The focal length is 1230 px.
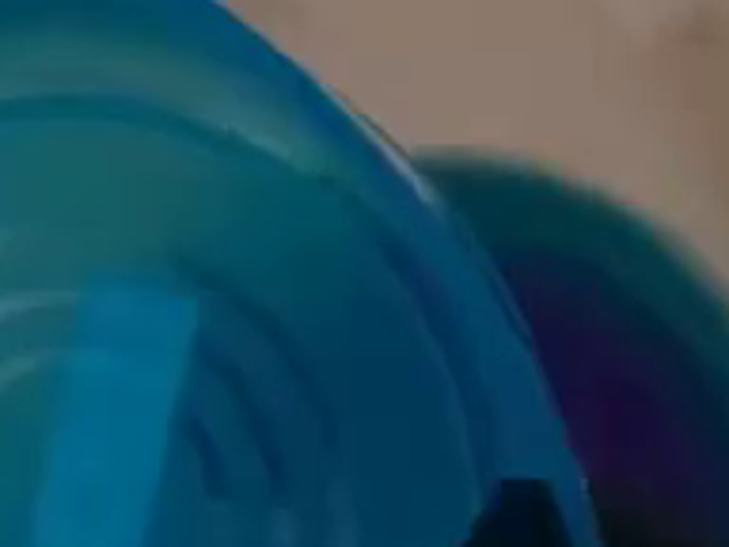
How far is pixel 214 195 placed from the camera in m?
0.134

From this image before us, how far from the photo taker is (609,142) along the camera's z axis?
0.350m

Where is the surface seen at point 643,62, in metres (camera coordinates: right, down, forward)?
(0.083, -0.062, 0.359)

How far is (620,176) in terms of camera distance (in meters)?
0.343

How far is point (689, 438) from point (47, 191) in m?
0.114

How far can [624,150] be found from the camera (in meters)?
0.347

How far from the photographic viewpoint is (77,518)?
144 millimetres

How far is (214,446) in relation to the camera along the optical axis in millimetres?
139

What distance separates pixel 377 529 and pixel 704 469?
0.085m

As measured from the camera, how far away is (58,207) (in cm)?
14.0

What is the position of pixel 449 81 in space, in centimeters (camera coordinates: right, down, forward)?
(2.7, -5.8, 37.9)

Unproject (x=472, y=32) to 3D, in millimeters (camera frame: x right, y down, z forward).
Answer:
(35, -75, 386)

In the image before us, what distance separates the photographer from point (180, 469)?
141mm

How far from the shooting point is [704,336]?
0.208 meters
